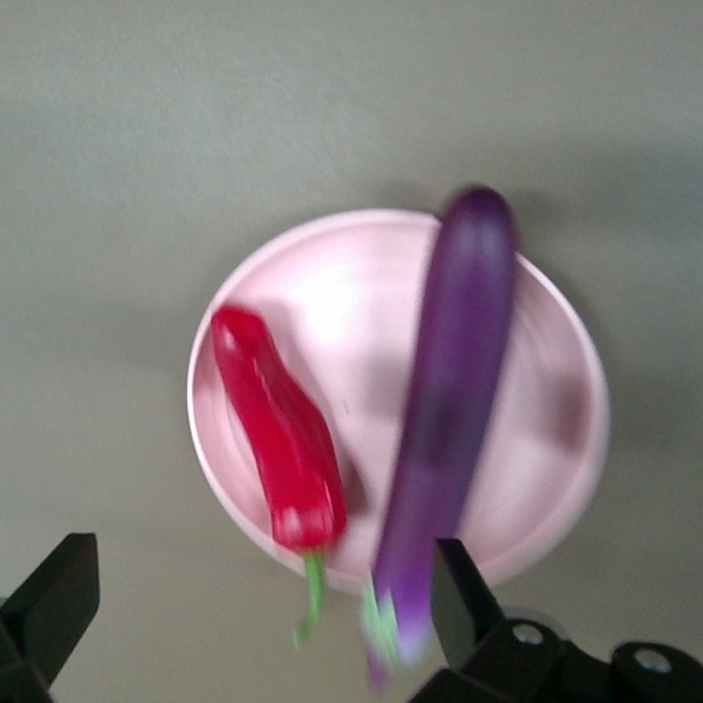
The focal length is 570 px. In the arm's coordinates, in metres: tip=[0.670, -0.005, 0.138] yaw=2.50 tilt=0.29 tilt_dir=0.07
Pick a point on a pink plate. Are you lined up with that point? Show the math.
Pink plate: at (334, 286)
Going straight down, the gripper lands at: (341, 403)
Gap right in the picture ≈ -0.004 m
Gap up in the picture ≈ 0.062 m
Picture right, in the arm's axes = (cos(yaw), sin(yaw)) = (cos(2.50), sin(2.50)) = (-0.801, 0.598)
Picture up, in the arm's axes = (-sin(yaw), cos(yaw)) = (-0.598, -0.801)
Move = gap right × picture right + gap up × picture up = -0.004 × (-0.801, 0.598) + 0.062 × (-0.598, -0.801) = (-0.034, -0.052) m
New position = tip + move = (0.670, -0.005) + (-0.034, -0.052) = (0.636, -0.057) m
Length of the move = √((-0.034)² + (-0.052)²) = 0.062 m
Lined up (within 0.02 m)? 0.062 ≥ 0.02, so no
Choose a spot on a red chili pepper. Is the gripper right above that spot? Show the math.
Red chili pepper: at (283, 423)
Going straight down, the gripper lands at: (341, 403)
Gap right in the picture ≈ -0.022 m
Gap up in the picture ≈ 0.002 m
Picture right, in the arm's axes = (cos(yaw), sin(yaw)) = (cos(2.50), sin(2.50)) = (-0.801, 0.598)
Picture up, in the arm's axes = (-sin(yaw), cos(yaw)) = (-0.598, -0.801)
Move = gap right × picture right + gap up × picture up = -0.022 × (-0.801, 0.598) + 0.002 × (-0.598, -0.801) = (0.016, -0.015) m
New position = tip + move = (0.670, -0.005) + (0.016, -0.015) = (0.686, -0.020) m
Length of the move = √(0.016² + (-0.015)²) = 0.022 m
Lined up (within 0.02 m)? 0.022 ≥ 0.02, so no
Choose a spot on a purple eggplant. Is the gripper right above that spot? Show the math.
Purple eggplant: at (475, 264)
Going straight down, the gripper lands at: (341, 403)
Gap right in the picture ≈ 0.058 m
Gap up in the picture ≈ 0.079 m
Picture right, in the arm's axes = (cos(yaw), sin(yaw)) = (cos(2.50), sin(2.50)) = (-0.801, 0.598)
Picture up, in the arm's axes = (-sin(yaw), cos(yaw)) = (-0.598, -0.801)
Move = gap right × picture right + gap up × picture up = 0.058 × (-0.801, 0.598) + 0.079 × (-0.598, -0.801) = (-0.094, -0.029) m
New position = tip + move = (0.670, -0.005) + (-0.094, -0.029) = (0.576, -0.034) m
Length of the move = √((-0.094)² + (-0.029)²) = 0.098 m
Lined up (within 0.02 m)? 0.098 ≥ 0.02, so no
